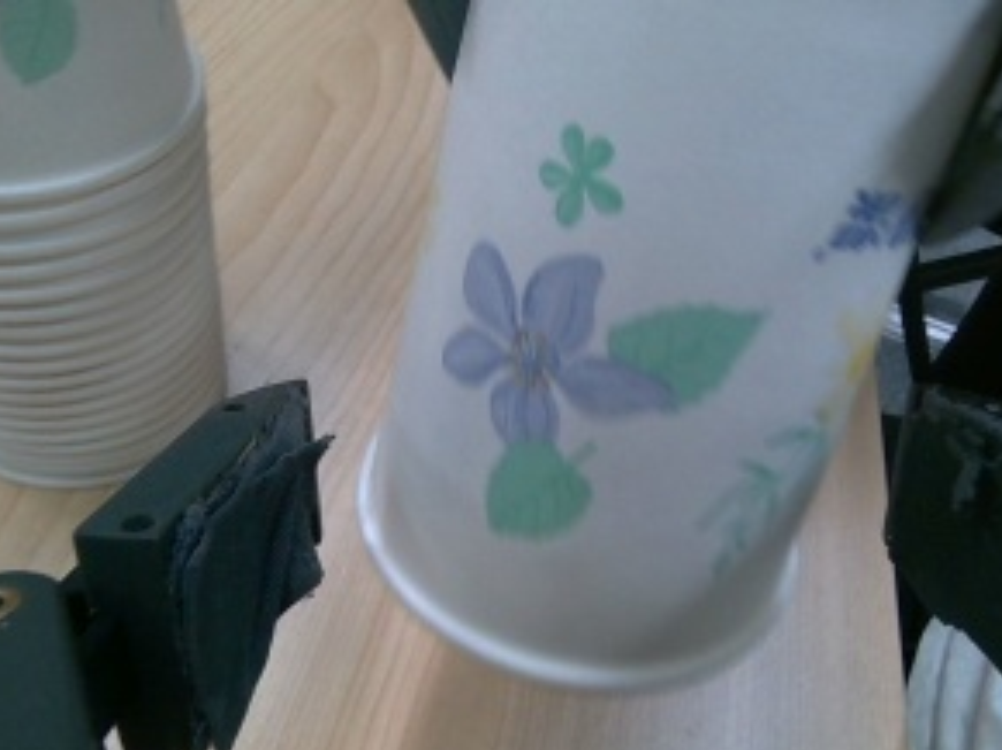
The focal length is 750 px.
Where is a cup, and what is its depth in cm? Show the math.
Location: (627, 347)
Edges: (435, 214), (862, 375)
Size in pixels = sqrt((862 - 435)**2 + (375 - 214)**2) = 456 px
Actual size ~ 5.1 cm
Distance = focal length * actual size / size in pixels = 750 * 5.1 / 456 = 8.4 cm
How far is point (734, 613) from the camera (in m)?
0.101
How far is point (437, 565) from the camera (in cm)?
10.1
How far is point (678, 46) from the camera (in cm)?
6.5
